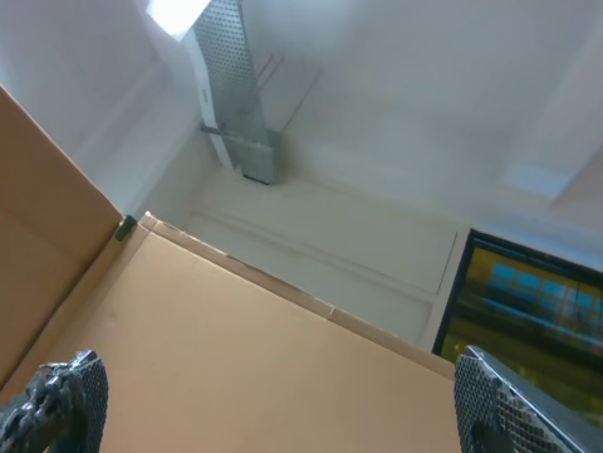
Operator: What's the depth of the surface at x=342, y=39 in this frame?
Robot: 2.053m
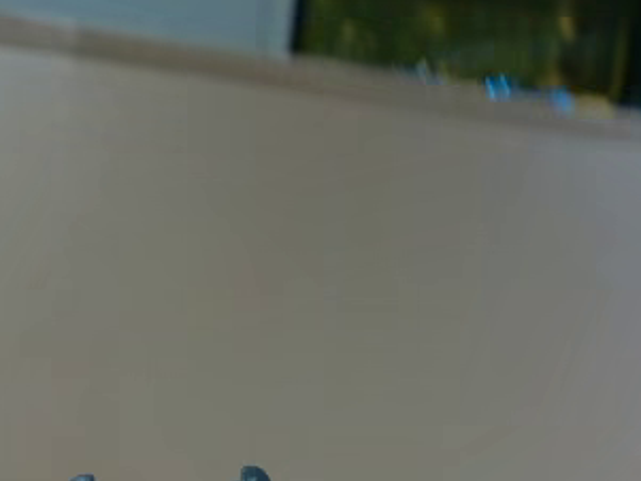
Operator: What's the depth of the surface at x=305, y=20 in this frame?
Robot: 2.475m
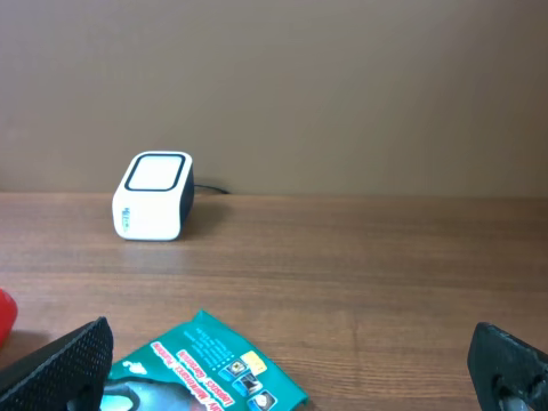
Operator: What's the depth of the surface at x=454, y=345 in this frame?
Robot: 0.329m
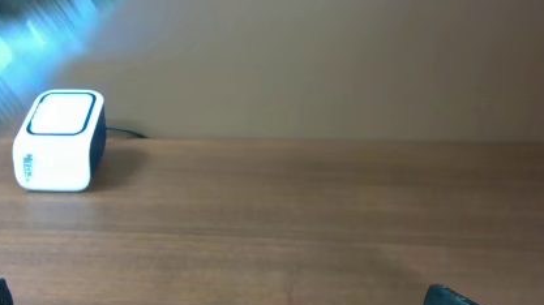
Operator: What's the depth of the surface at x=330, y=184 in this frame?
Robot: 0.533m
